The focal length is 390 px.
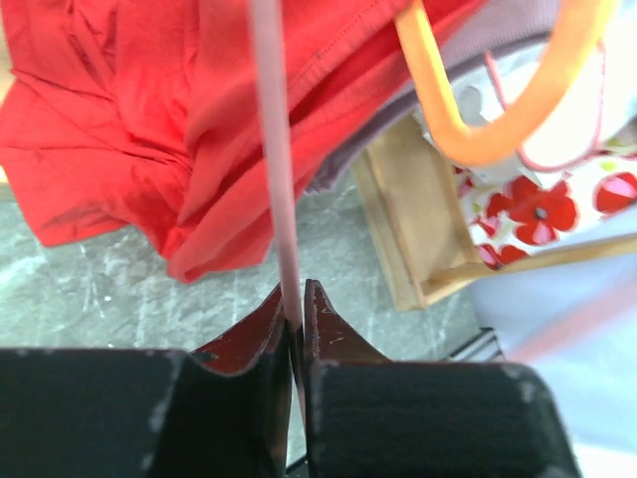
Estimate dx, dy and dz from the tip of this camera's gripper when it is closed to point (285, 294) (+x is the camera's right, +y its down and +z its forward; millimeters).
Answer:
(-4, -2, -31)

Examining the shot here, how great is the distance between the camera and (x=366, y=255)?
615mm

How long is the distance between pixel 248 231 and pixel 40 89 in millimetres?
271

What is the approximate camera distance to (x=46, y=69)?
391 millimetres

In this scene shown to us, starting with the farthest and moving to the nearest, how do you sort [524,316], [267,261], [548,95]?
[524,316], [267,261], [548,95]

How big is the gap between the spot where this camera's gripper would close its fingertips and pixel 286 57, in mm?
115

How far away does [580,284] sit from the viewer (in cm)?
62.7

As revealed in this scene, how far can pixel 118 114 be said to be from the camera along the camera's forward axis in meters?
0.418

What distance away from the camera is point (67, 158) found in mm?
355

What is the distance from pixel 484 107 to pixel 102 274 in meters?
0.386

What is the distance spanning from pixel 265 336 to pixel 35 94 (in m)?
0.437

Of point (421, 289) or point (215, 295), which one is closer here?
point (215, 295)

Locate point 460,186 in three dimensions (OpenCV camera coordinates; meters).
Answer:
(0.159, -0.061, 0.431)

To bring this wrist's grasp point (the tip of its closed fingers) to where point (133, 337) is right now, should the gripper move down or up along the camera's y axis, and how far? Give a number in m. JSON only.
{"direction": "down", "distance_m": 0.082}

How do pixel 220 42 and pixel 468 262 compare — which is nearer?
pixel 220 42

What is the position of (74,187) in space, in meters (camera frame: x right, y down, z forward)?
(-0.222, -0.049, 0.352)

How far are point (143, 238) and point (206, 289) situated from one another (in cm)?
9.0

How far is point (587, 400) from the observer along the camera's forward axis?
25.94 inches

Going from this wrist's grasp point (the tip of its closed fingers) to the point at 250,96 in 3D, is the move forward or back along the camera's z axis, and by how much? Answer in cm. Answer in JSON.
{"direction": "forward", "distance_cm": 7.0}

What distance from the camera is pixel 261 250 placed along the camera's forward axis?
1.224 feet

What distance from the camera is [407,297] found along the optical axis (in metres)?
0.606

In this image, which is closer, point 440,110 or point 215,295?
point 440,110

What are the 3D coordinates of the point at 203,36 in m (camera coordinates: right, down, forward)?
(-0.091, -0.165, 0.311)

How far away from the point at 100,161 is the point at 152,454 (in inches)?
15.60

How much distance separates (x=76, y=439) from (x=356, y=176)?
614 millimetres

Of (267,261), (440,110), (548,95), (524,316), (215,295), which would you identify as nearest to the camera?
(548,95)

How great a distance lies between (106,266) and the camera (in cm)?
40.2
